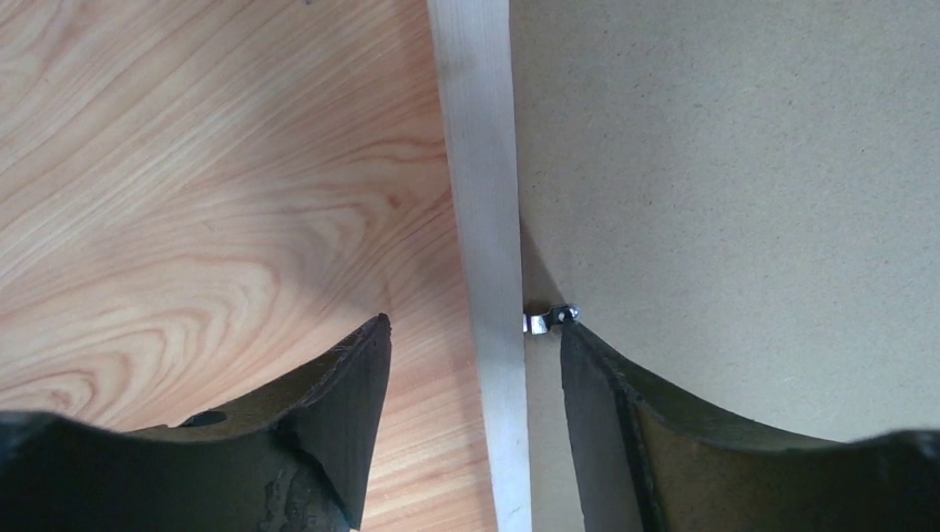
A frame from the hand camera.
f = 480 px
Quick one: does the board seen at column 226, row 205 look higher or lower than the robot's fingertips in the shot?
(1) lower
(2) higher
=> 2
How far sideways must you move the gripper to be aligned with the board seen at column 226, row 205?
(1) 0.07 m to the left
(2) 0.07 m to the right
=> 1
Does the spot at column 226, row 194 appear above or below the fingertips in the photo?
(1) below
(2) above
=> 2
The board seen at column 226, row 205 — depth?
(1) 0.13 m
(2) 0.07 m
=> 1
